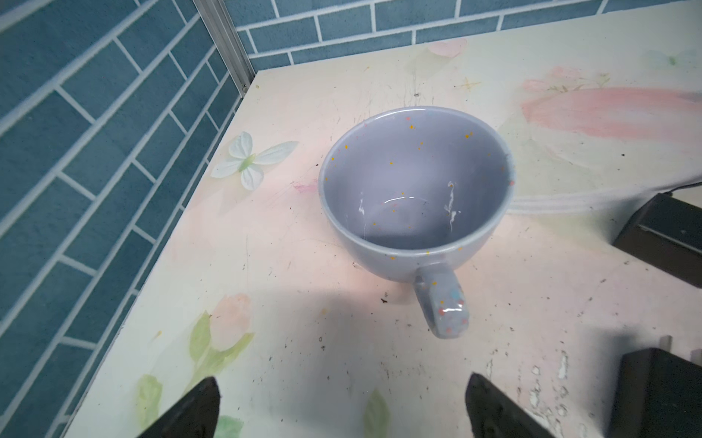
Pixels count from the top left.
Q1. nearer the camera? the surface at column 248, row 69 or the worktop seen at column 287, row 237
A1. The worktop seen at column 287, row 237.

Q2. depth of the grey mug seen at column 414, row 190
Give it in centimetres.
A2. Approx. 23.0cm.

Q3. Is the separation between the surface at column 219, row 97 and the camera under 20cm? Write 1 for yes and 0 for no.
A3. 0

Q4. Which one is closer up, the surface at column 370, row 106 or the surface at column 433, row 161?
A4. The surface at column 433, row 161.

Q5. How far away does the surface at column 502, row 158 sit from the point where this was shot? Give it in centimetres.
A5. Approx. 15.6cm.

